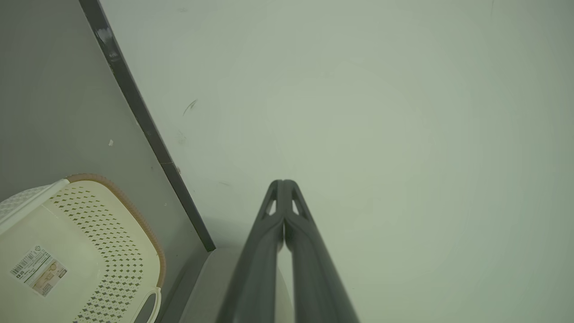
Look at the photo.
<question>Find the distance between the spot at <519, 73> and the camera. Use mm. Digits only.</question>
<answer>432</answer>
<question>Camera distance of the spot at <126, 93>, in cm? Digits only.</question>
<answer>55.1</answer>
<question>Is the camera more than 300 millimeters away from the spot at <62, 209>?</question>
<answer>Yes</answer>
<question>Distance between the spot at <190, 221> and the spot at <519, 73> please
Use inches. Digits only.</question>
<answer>39.2</answer>
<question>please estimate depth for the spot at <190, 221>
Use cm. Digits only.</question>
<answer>77.6</answer>
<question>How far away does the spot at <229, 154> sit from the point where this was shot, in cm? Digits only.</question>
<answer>62.6</answer>
